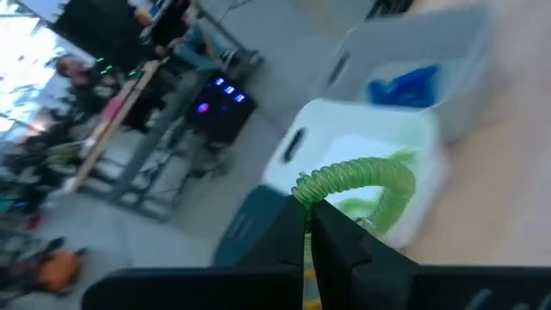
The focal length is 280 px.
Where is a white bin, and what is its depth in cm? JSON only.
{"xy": [393, 46], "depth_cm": 39.9}
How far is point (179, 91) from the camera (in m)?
2.45
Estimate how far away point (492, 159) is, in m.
0.28
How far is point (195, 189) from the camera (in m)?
2.50
